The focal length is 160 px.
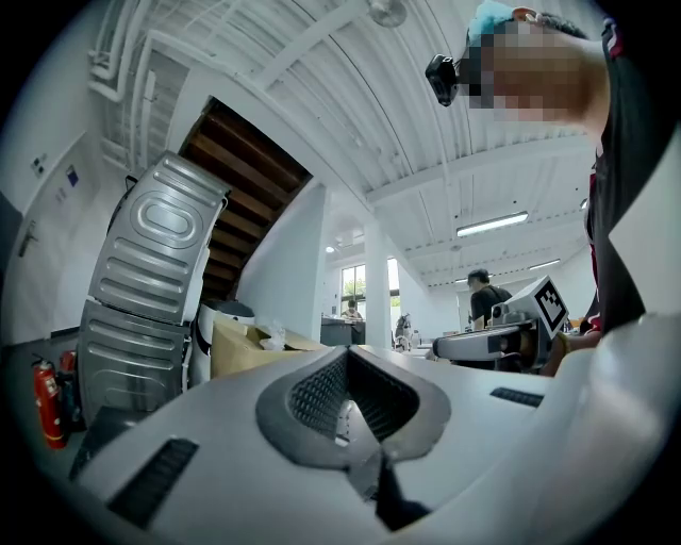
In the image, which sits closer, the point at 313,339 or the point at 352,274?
the point at 313,339

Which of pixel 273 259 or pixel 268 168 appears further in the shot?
pixel 273 259

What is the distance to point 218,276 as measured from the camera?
74.35 inches

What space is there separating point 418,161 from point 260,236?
6.808 feet

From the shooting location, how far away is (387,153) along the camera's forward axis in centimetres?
147.9

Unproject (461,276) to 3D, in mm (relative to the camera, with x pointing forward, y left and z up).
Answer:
(4494, -3863, -178)

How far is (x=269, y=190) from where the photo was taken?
5.051 feet

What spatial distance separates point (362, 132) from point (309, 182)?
0.762 meters

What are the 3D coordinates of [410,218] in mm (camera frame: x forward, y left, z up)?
(2476, -1135, 864)

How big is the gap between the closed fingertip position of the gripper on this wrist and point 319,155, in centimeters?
162.1

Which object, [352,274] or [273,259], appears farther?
[352,274]

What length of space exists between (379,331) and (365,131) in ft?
6.868

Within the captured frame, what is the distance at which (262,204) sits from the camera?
66.27 inches

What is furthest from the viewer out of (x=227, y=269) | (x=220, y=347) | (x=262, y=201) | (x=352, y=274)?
(x=352, y=274)

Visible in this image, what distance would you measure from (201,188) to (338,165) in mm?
1255

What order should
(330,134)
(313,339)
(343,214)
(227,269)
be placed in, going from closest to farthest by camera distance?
(313,339) < (330,134) < (227,269) < (343,214)

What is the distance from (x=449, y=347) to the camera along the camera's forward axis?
0.473 ft

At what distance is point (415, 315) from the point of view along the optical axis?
19.555 feet

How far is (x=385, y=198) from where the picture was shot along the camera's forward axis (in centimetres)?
188.6

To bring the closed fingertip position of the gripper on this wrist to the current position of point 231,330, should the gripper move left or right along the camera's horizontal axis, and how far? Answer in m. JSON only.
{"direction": "left", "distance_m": 0.702}

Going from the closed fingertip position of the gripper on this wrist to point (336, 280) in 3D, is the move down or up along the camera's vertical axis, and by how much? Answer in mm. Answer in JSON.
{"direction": "down", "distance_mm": 212}

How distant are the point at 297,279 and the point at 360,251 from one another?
2.562 meters

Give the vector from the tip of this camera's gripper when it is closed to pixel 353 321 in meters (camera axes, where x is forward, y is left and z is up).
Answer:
(1.599, -0.125, -0.510)

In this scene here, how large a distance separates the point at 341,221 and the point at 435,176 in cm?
175.5

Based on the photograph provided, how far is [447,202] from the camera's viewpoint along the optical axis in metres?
2.027

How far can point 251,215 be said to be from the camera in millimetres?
1695

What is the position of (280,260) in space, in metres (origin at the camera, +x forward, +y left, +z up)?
(1.694, 0.672, 0.115)
